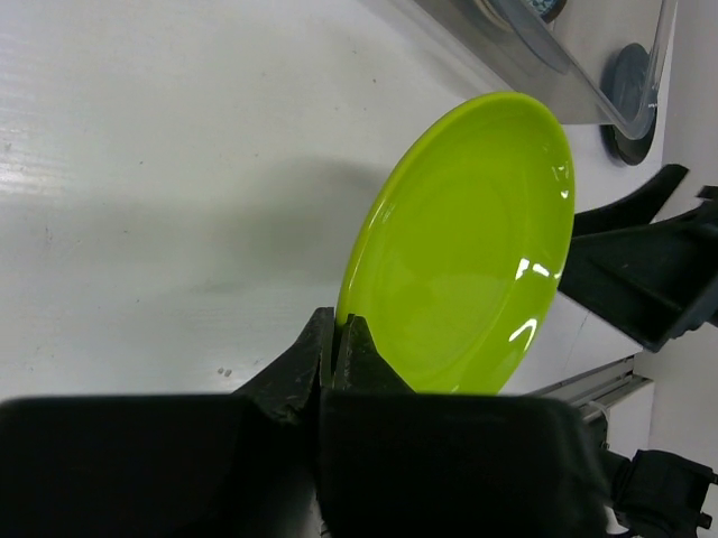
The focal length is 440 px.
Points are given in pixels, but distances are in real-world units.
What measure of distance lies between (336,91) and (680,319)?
0.24m

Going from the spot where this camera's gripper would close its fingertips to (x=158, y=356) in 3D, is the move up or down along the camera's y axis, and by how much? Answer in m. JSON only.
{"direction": "down", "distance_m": 0.029}

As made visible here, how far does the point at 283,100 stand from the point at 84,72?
4.15 inches

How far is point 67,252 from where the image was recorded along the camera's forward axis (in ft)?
0.68

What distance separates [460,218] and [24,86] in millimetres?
197

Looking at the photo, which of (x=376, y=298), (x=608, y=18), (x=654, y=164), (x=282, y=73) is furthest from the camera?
(x=654, y=164)

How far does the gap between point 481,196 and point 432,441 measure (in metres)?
0.17

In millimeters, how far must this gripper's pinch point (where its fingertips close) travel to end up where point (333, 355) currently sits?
33

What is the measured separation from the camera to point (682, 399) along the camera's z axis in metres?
0.71

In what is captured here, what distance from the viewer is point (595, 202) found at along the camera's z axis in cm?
54.9

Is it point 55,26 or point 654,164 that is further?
point 654,164

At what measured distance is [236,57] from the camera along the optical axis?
0.25m

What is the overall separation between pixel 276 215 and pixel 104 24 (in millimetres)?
127

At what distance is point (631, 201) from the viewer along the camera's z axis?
0.988 feet

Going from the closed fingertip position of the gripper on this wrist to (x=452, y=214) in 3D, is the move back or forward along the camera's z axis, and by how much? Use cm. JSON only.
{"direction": "forward", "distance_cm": 3.2}

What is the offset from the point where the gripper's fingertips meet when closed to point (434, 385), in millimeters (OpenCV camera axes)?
(41, 36, 56)

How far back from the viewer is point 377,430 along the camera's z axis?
32 millimetres

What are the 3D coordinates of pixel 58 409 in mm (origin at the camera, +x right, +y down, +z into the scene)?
(-23, 10, 33)

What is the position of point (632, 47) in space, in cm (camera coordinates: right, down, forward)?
(35.6, -29.4, 56.8)

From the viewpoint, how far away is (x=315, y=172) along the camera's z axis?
0.944ft

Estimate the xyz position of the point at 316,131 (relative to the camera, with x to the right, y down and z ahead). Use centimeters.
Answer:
(-2.7, -9.2, 28.6)

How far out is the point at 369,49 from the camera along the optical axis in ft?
1.00

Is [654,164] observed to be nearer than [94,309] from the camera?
No

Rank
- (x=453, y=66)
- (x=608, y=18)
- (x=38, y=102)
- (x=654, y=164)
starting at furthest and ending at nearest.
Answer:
1. (x=654, y=164)
2. (x=608, y=18)
3. (x=453, y=66)
4. (x=38, y=102)

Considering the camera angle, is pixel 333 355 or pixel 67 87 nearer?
pixel 333 355

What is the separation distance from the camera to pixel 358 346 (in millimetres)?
108

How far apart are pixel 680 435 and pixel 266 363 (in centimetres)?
76.3
